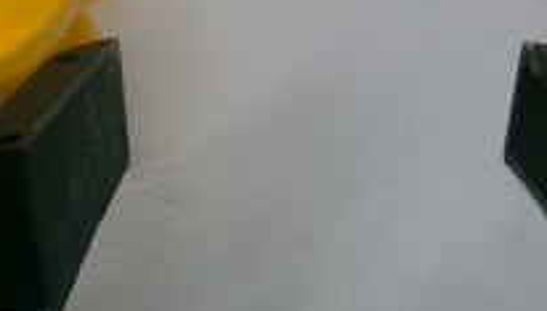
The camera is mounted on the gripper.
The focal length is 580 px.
(1) What's the 3D distance the spot at pixel (338, 38) to the spot at pixel (110, 14), in millimeters? Use a full sentence.
Solution: Between the spot at pixel (338, 38) and the spot at pixel (110, 14), the distance is 75 millimeters.
(2) Is the spot at pixel (27, 25) or is the spot at pixel (224, 17) the farther one from the camera? Use a full sentence.
Solution: Between the spot at pixel (224, 17) and the spot at pixel (27, 25), the one that lies farther from the camera is the spot at pixel (224, 17).
(3) what is distance of the spot at pixel (128, 70) to the camera
Report lengths in millimeters. Use a full sentence.
Solution: The camera sees the spot at pixel (128, 70) at a depth of 176 millimeters.
(4) In this image, is the spot at pixel (35, 54) over 200 millimeters away from the camera?
Solution: No
(5) please estimate depth for the spot at pixel (134, 25)
Report lengths in millimeters. Use a full sentence.
Solution: The estimated depth of the spot at pixel (134, 25) from the camera is 182 millimeters.
(6) Is the spot at pixel (338, 38) at less than 90 millimeters from the camera?
Solution: No
(7) Are the camera and the spot at pixel (110, 14) separated by more than 120 millimeters?
Solution: Yes
(8) Give me the direct distance from the spot at pixel (27, 25) to the spot at pixel (128, 70). Report lengths in millimeters. Use a full sentence.
Solution: The segment joining the spot at pixel (27, 25) and the spot at pixel (128, 70) has a length of 36 millimeters.
